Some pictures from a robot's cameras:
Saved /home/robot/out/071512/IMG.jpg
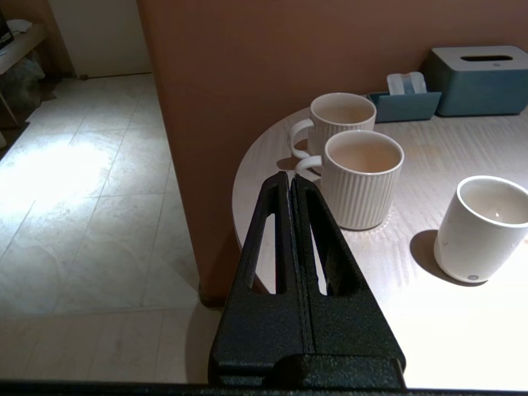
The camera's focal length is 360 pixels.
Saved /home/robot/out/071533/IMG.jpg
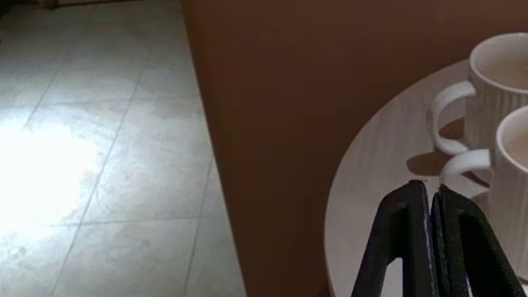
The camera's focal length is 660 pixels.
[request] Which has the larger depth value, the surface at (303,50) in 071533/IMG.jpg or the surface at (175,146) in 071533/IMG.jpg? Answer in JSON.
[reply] {"answer": "surface at (175,146) in 071533/IMG.jpg"}
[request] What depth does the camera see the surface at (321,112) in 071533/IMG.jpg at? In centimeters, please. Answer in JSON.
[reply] {"answer_cm": 79.6}
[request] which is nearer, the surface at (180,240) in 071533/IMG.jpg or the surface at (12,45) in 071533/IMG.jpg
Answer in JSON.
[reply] {"answer": "surface at (180,240) in 071533/IMG.jpg"}
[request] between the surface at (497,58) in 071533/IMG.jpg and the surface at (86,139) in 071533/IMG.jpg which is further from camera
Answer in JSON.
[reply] {"answer": "surface at (86,139) in 071533/IMG.jpg"}
